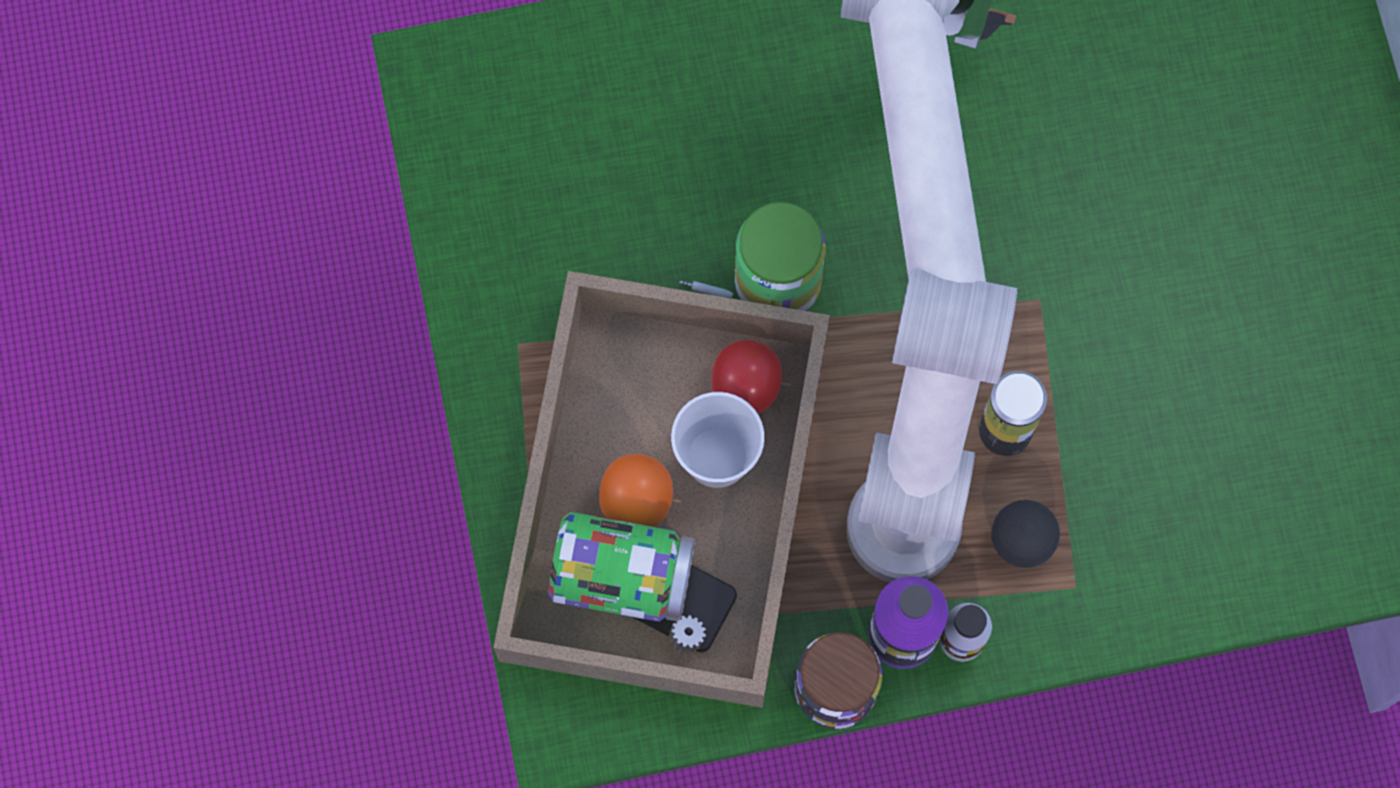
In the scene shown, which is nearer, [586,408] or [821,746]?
[586,408]

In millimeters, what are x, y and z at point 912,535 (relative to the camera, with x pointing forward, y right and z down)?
(2727, 200, 133)

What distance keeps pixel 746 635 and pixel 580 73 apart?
60.9 centimetres

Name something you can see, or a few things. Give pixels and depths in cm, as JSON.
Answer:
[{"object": "ball", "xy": [1025, 533], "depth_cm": 278.4}, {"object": "plug", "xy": [708, 289], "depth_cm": 290.7}]

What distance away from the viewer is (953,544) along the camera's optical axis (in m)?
2.81

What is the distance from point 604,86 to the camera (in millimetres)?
2973

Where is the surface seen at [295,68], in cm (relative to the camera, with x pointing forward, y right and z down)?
(382.0, -53.3, -42.9)

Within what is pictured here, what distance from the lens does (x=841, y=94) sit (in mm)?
2970

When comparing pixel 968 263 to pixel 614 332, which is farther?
pixel 614 332

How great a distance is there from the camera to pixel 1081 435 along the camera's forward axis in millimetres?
2877

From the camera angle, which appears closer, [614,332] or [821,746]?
[614,332]

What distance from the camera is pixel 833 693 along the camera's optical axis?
2.71 metres

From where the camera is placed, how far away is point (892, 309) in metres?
2.91

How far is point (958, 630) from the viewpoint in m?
2.73

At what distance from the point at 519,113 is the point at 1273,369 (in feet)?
2.64

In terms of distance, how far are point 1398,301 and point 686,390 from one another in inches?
28.42

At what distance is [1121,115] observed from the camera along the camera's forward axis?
9.725 feet

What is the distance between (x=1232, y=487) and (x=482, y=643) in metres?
1.12
